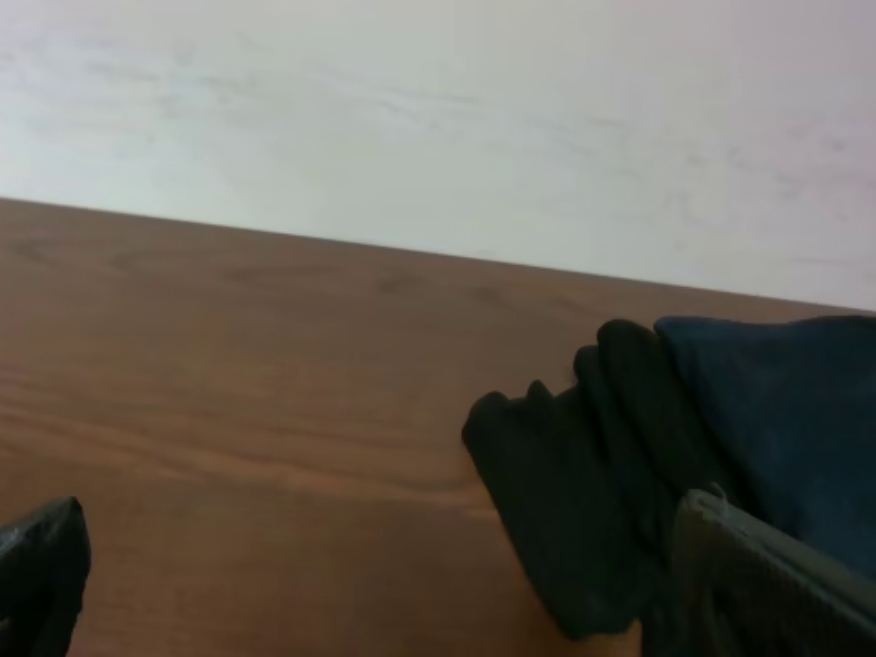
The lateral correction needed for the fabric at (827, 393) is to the right.
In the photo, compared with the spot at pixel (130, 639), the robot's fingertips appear higher.
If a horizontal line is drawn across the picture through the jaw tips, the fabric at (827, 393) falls above it.
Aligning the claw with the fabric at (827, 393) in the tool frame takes 0.263m right and 0.107m down.
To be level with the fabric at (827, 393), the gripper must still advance 0.225m.
